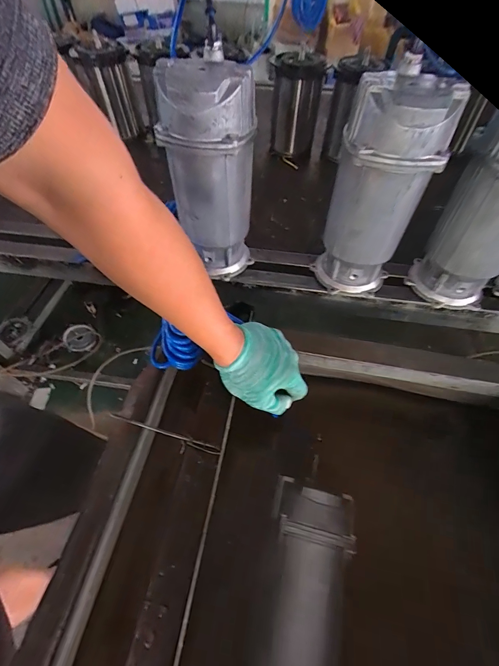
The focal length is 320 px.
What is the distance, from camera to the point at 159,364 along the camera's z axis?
18.48 inches

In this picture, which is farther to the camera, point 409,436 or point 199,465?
point 409,436

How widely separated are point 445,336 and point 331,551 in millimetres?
432

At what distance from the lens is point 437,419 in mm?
537

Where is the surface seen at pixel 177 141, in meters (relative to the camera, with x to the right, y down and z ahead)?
(-0.093, -0.247, 0.410)

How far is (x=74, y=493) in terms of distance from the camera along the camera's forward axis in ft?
1.52

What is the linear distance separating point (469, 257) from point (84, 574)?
2.153 feet

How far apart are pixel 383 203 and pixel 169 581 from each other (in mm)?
516

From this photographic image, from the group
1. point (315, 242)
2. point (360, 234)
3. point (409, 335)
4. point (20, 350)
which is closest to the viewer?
point (360, 234)

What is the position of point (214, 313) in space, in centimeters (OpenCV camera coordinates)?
(-3.8, -2.1, 34.1)

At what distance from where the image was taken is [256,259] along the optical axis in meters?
0.64

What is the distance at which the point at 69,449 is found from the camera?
504mm

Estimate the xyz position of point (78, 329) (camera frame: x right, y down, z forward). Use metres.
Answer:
(-0.800, -0.014, 1.490)

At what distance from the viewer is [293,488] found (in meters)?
0.48

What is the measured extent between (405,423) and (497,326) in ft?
0.83

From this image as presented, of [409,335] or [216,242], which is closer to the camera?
[216,242]

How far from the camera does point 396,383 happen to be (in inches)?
20.84

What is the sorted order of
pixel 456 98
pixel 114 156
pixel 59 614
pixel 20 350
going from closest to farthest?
pixel 114 156 < pixel 59 614 < pixel 456 98 < pixel 20 350

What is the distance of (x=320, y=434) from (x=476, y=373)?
264mm

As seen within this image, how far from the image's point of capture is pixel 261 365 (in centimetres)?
39.4

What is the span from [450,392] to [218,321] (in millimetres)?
415

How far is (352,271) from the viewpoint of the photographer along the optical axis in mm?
549
